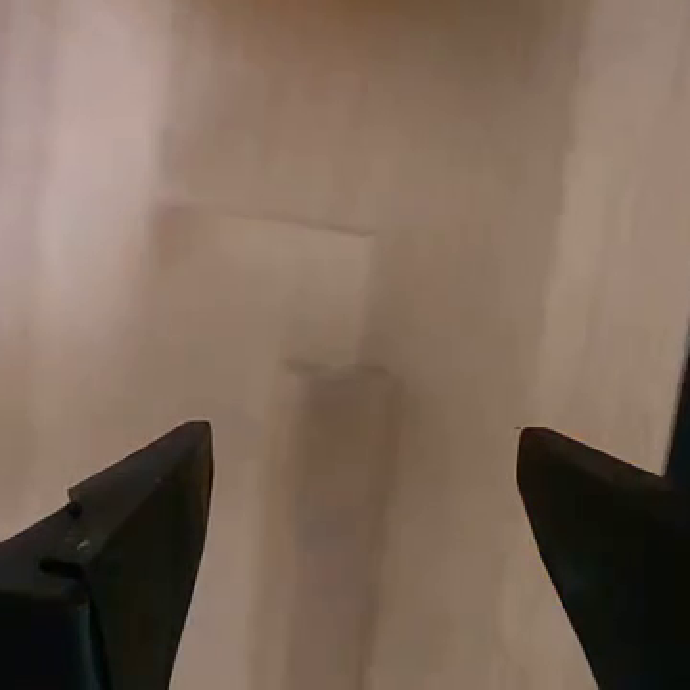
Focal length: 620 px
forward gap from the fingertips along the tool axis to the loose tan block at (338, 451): 32 millimetres.
